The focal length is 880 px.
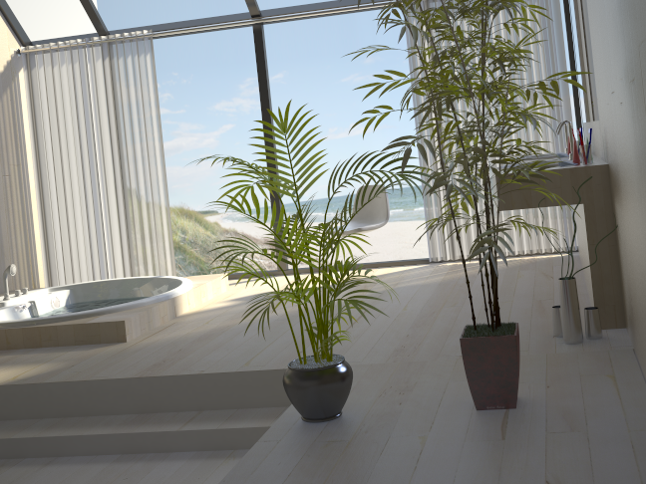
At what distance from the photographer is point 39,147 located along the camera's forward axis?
7.54 metres

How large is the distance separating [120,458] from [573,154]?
2.52 metres

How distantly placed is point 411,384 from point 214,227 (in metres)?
13.8

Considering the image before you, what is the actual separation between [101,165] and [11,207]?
2.51 ft

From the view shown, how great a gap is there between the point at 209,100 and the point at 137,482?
13793 mm

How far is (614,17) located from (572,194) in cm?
137

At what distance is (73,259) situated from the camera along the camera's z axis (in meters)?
7.59

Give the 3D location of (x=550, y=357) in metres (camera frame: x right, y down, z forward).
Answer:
(0.97, 0.49, 3.79)

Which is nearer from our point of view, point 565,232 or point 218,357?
point 218,357

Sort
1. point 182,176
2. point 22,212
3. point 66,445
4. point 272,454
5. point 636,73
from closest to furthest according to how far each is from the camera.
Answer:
1. point 636,73
2. point 272,454
3. point 66,445
4. point 22,212
5. point 182,176

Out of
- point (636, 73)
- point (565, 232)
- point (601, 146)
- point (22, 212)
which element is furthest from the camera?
point (22, 212)

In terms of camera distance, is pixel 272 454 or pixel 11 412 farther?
pixel 11 412

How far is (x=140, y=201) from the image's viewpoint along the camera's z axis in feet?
24.1

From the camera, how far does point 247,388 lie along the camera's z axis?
13.8 ft

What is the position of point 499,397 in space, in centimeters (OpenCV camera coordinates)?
(63, 55, 317)

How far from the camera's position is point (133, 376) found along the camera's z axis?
437cm

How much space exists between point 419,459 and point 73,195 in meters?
5.36

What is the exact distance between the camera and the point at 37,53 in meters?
7.44

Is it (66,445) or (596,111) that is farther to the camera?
(596,111)

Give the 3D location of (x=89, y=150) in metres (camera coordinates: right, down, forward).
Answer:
(-1.93, -0.76, 7.43)

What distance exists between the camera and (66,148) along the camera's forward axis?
24.7 feet

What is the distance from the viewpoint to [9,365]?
4976 mm

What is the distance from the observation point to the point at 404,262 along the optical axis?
275 inches
